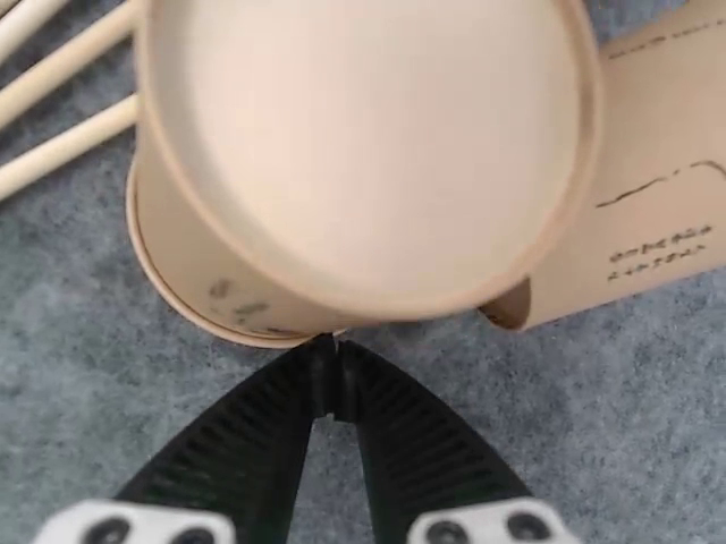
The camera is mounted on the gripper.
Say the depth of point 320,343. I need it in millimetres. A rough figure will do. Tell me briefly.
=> It's 123 millimetres away.
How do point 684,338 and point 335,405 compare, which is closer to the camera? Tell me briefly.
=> Point 335,405 is closer to the camera.
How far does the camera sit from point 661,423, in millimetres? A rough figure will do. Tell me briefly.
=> 177 millimetres.
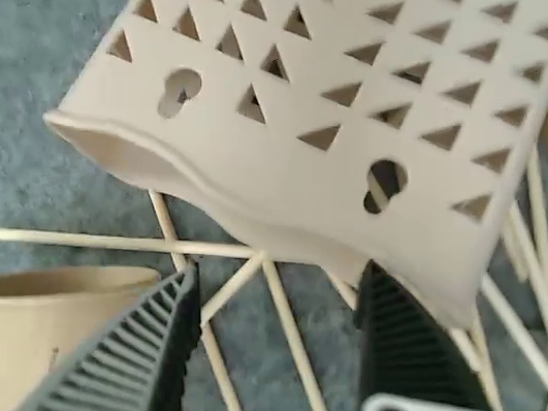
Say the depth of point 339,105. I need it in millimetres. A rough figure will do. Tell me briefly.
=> It's 155 millimetres away.
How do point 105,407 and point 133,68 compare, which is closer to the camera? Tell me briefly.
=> Point 105,407 is closer to the camera.
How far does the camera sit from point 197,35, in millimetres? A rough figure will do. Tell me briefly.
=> 164 millimetres.
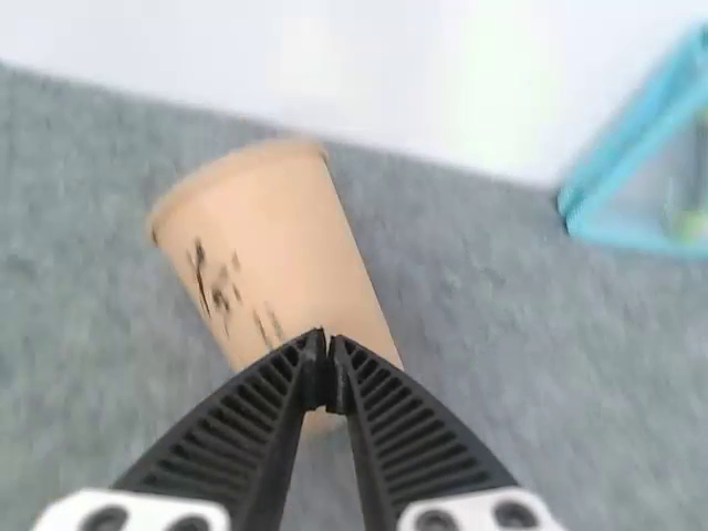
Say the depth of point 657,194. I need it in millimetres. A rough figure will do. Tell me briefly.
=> It's 340 millimetres away.
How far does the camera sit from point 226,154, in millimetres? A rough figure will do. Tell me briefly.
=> 252 millimetres.
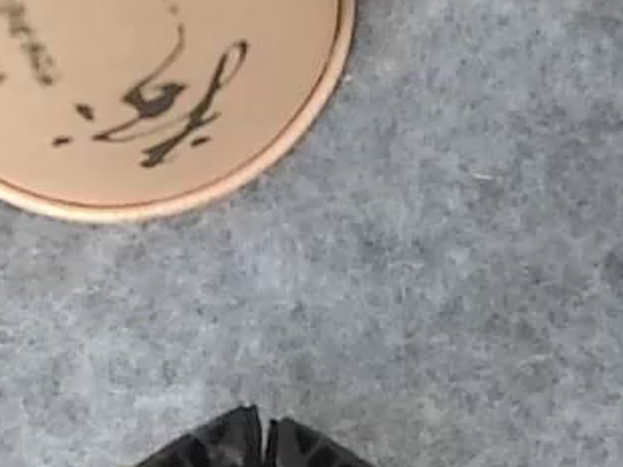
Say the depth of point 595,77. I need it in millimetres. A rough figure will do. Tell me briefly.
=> It's 145 millimetres away.
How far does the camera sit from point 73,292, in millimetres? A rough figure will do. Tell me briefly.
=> 139 millimetres.
